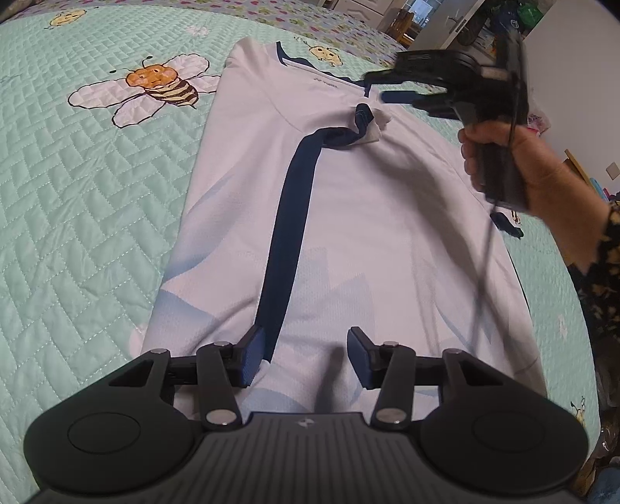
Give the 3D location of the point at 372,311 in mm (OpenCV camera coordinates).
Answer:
(45, 34, 190)

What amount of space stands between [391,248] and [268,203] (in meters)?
0.105

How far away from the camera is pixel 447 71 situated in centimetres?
22.7

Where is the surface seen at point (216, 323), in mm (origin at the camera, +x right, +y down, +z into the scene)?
(-48, 33, 144)

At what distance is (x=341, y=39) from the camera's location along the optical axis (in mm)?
624

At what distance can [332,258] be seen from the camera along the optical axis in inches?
7.85

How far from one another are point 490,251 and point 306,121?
0.272 meters

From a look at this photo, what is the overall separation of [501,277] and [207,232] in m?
0.326

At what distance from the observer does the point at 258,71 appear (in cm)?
30.9

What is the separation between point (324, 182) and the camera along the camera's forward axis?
0.788 ft

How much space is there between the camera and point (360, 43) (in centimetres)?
69.6

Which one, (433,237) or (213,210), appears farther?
(433,237)

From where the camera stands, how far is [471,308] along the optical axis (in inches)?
9.39

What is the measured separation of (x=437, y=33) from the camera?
71.80 inches

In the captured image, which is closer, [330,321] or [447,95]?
[330,321]

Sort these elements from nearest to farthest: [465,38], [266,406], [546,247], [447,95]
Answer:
[266,406] → [447,95] → [546,247] → [465,38]

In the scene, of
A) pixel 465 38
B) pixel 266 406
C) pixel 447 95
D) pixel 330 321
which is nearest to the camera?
pixel 266 406

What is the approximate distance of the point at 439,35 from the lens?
1.814m

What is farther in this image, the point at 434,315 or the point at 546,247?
the point at 546,247

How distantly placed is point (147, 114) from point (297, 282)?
19.4 centimetres

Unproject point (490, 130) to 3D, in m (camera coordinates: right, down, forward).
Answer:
(0.183, -0.130, 0.222)

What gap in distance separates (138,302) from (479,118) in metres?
0.337

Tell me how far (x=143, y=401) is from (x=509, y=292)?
1.204 feet
